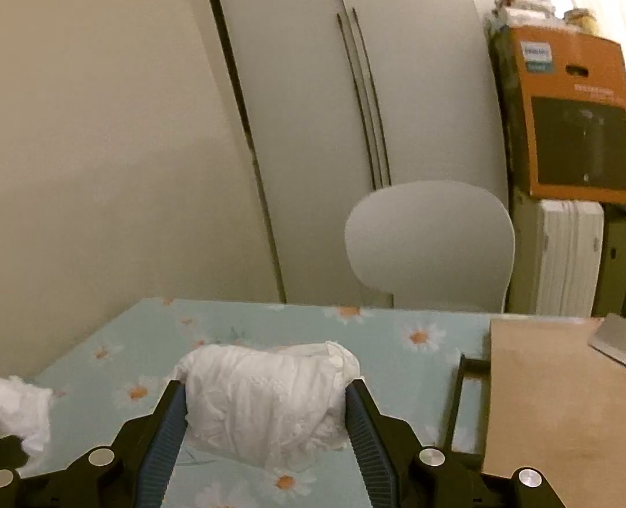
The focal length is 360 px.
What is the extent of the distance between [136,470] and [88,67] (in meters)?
0.756

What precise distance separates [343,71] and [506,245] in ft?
2.971

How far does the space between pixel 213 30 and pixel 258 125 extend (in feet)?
1.466

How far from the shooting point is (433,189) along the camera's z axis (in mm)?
768

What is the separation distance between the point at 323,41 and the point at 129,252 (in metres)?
1.086

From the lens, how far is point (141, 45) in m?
0.700

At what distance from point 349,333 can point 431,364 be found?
0.339 ft

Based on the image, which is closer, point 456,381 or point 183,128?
point 456,381

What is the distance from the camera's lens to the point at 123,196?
1.962 ft

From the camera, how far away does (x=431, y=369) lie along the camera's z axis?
11.88 inches

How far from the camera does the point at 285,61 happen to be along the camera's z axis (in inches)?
49.70

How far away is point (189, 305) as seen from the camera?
521mm

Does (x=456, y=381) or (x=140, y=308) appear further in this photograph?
(x=140, y=308)

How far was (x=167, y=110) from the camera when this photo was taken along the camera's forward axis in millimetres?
759

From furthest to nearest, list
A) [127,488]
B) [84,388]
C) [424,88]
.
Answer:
[424,88], [84,388], [127,488]

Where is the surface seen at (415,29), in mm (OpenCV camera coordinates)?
(402, -834, 1088)

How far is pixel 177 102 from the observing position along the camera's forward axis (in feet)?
2.625

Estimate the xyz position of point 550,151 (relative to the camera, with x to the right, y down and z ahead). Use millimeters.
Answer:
(732, -335, 882)

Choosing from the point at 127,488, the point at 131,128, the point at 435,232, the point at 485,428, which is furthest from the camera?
the point at 435,232

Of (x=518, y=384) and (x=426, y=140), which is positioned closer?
(x=518, y=384)

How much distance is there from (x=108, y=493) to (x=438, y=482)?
0.073 metres

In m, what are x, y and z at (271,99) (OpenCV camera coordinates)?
(-0.146, -0.624, 1.333)

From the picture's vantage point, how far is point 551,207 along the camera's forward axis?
911mm
